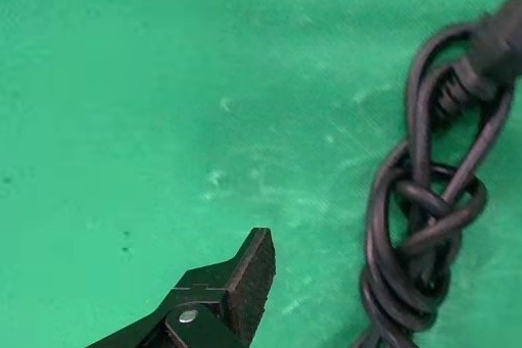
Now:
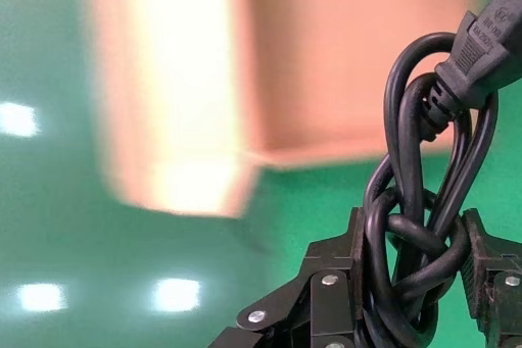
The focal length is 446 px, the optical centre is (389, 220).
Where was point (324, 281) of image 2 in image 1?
on the gripper
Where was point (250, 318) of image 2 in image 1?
on the gripper
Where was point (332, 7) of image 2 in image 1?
out of view
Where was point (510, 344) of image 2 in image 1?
on the gripper
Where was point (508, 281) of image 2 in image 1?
on the gripper
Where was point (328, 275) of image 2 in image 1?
on the gripper
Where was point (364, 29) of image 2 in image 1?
out of view
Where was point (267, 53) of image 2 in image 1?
out of view
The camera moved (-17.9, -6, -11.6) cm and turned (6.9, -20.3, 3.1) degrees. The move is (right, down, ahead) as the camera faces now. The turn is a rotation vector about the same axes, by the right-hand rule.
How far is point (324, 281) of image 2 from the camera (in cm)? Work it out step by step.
In image 1: it moves with the camera, so can't triangulate
Depth by eye ≈ 11.8 cm
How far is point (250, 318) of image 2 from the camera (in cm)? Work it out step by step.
In image 1: it moves with the camera, so can't triangulate
Depth by eye ≈ 10.8 cm
